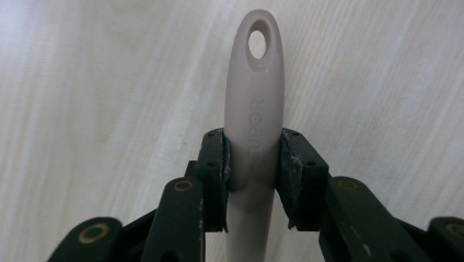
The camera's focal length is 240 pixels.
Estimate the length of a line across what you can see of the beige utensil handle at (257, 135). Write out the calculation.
True size ≈ 2.1 cm
Endpoints: (224, 134), (277, 137)
Size in pixels = √((277 - 224)² + (137 - 134)²) = 53 px
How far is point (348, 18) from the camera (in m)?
0.122
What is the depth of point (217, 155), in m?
0.082
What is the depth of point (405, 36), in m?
0.120
